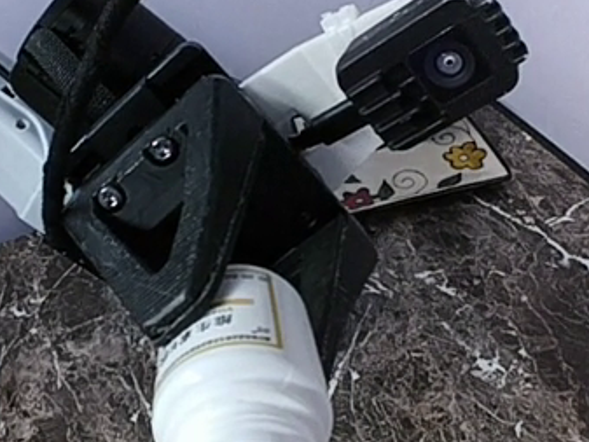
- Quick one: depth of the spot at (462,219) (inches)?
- About 24 inches from the camera.
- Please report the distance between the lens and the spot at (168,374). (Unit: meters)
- Its depth is about 0.11 meters.
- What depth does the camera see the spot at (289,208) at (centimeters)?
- Depth: 19 centimeters.
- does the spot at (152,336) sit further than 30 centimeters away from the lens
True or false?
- False
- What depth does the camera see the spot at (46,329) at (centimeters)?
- Roughly 56 centimeters from the viewpoint.
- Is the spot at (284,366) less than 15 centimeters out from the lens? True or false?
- True
